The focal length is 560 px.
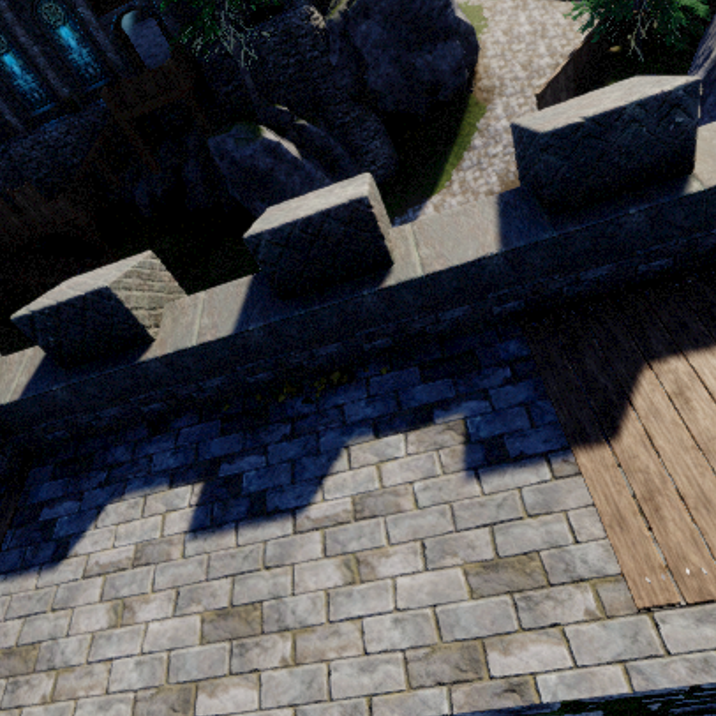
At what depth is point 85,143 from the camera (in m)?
25.0

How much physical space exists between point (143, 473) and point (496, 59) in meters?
25.9

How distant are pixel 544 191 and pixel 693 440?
260 cm

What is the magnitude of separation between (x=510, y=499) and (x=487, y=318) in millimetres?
2052

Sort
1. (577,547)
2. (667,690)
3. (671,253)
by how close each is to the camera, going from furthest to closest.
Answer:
(671,253) > (577,547) > (667,690)

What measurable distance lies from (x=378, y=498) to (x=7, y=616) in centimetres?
431

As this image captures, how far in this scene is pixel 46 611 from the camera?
6.14 metres

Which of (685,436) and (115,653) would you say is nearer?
(685,436)

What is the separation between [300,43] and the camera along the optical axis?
22567 mm

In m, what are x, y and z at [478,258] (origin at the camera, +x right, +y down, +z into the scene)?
(1.21, -1.04, 5.77)

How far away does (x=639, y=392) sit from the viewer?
5.50m

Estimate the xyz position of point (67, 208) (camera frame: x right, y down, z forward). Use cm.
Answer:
(-1304, -672, 2376)

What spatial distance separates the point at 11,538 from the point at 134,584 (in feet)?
7.19

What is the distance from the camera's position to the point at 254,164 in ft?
71.9

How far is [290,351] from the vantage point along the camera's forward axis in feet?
21.6

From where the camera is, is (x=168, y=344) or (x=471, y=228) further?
(x=168, y=344)

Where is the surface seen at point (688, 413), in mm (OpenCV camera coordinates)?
(2853, 445, 5249)

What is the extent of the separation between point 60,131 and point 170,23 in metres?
7.52

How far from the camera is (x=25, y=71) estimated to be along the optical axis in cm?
2288

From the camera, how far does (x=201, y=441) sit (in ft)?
22.6

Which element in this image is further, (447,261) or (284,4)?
(284,4)

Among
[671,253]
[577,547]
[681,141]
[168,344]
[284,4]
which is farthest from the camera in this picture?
[284,4]

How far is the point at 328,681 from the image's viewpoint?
4.89 m
